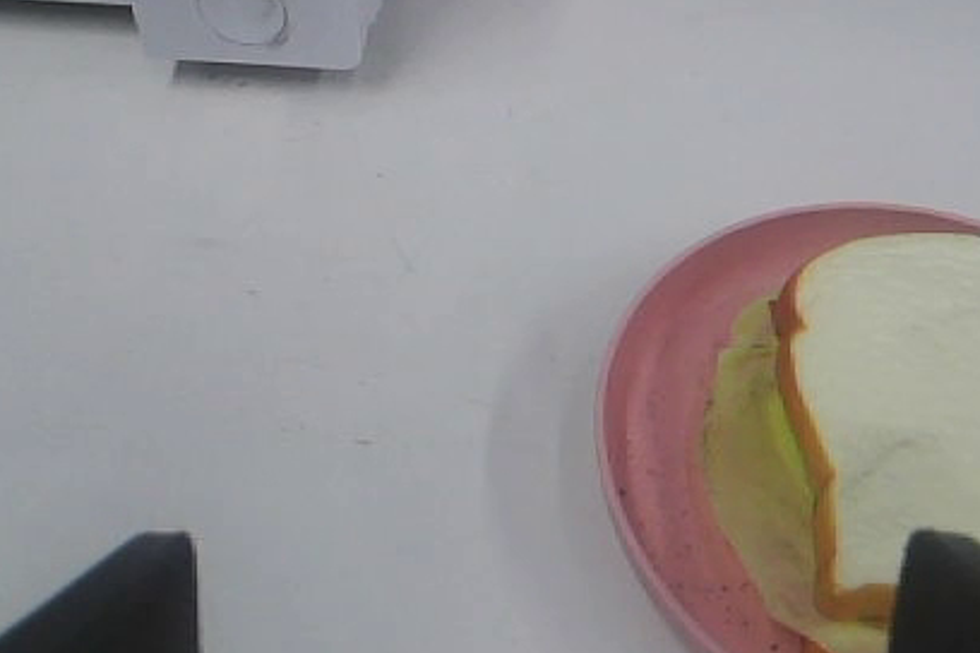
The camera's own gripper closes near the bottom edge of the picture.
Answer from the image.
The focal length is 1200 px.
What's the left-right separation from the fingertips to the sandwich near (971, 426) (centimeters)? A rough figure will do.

Right: 13 centimeters

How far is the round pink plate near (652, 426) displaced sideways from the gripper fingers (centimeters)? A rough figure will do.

Right: 4 centimeters

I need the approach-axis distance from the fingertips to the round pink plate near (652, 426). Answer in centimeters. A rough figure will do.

Approximately 27 centimeters

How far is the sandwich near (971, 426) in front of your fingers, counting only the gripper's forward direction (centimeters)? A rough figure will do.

Approximately 22 centimeters

